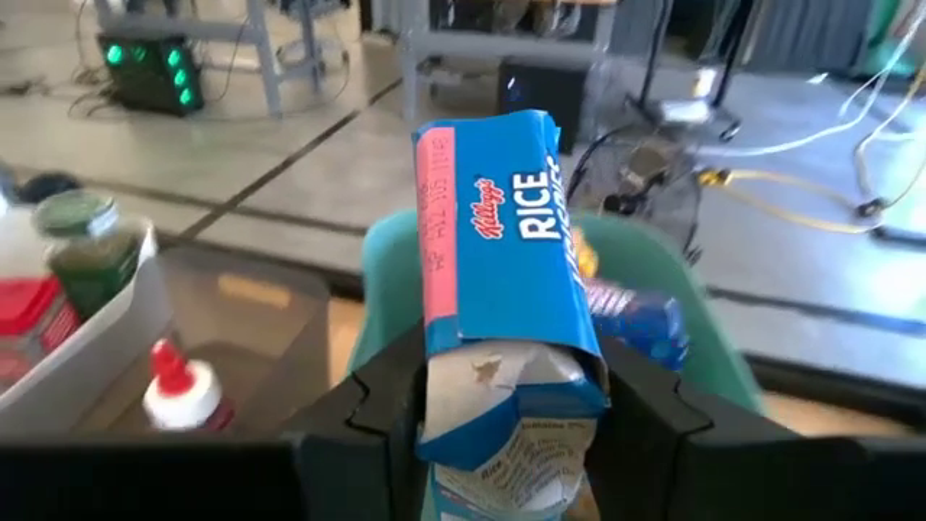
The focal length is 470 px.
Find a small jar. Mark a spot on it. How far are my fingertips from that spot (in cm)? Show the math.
Where the fingertips would meet: pixel (506, 337), depth: about 10.9 cm
Small jar: pixel (94, 238), depth: about 30.9 cm
Ahead = object depth - fingertip depth = 30.9 - 10.9 = 20.0 cm
Right of the fingertips: about -25.4 cm
Down from the fingertips: about -3.1 cm
Total distance = sqrt(ahead^2 + right^2 + down^2) = sqrt(20.0^2 + (-25.4)^2 + (-3.1)^2) = 32.5 cm
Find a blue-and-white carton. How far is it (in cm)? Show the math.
Position in the image: (515, 404)
Opposite edges: (426, 315), (589, 314)
Size in pixels = sqrt((589 - 426)^2 + (315 - 314)^2) = 163 px
True size: about 2.7 cm
Depth = focal length * true size / size in pixels = 470 * 2.7 / 163 = 7.8 cm
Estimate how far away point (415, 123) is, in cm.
309.2
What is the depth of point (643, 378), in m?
0.074
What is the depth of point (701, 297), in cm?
23.3
